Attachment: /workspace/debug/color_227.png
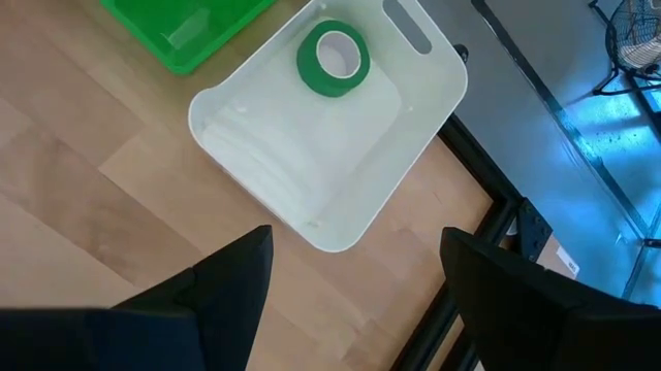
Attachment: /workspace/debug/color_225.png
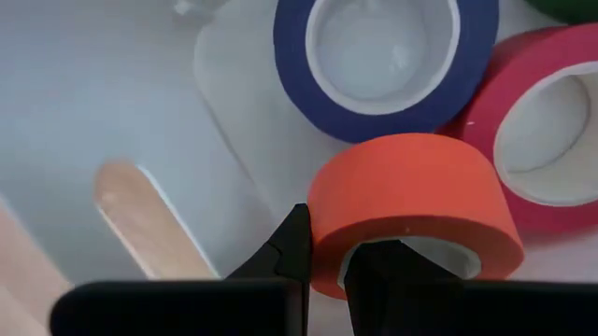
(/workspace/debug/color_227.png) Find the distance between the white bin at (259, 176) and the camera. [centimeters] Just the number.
28.3

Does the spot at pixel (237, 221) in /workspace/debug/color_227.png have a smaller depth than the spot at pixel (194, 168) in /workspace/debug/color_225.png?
no

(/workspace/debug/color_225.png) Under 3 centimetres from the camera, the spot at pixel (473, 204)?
no

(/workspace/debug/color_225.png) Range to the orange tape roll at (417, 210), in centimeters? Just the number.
6.6

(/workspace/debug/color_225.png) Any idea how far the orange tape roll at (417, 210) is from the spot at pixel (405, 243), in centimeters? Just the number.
1.3

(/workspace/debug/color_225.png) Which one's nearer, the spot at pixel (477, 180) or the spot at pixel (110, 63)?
spot at pixel (477, 180)

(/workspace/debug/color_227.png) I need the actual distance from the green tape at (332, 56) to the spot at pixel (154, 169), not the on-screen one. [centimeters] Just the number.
17.4

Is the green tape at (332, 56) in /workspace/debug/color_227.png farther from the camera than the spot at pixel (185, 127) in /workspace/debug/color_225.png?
yes

